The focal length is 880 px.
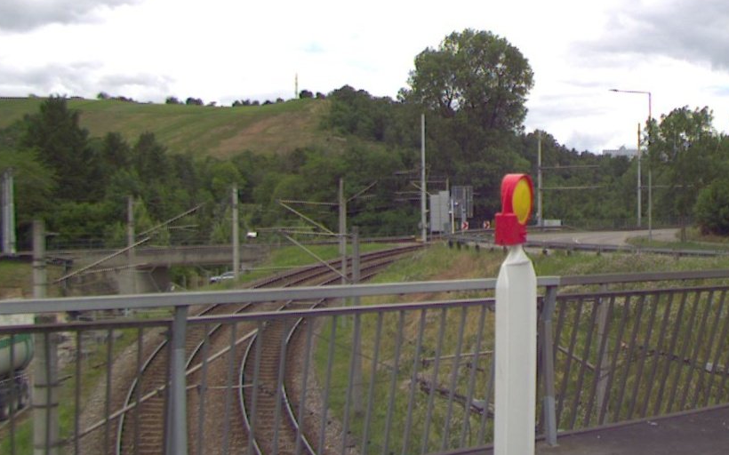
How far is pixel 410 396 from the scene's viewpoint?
2833 centimetres

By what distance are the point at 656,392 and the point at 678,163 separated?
126 feet

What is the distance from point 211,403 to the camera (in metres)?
30.4

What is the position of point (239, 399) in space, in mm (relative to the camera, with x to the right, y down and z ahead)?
(-4067, 5653, 31112)

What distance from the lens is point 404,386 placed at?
29343mm

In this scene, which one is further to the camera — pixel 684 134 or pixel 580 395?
pixel 684 134

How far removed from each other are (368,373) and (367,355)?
2.31 meters

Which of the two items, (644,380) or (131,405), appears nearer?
(644,380)

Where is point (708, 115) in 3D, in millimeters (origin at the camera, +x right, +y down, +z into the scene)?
(23121, -7282, 56636)

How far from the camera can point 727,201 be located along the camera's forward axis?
6368 centimetres

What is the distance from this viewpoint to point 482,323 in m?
31.9

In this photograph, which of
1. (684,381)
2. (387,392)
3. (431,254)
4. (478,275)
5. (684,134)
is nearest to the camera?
(684,381)

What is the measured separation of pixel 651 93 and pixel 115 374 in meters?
45.5

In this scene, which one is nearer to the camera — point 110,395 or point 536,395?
point 536,395

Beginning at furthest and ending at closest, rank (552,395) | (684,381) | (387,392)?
(387,392) > (552,395) > (684,381)

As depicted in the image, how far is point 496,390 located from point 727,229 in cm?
4611

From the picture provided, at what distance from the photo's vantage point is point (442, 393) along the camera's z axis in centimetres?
2780

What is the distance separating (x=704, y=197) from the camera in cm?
6589

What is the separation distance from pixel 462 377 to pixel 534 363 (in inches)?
117

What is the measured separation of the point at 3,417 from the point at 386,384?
52.2ft

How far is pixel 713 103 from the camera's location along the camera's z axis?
186ft

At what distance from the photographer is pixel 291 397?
31.7 m

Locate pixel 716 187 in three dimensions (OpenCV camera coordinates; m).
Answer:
(27.45, -3.07, 65.57)
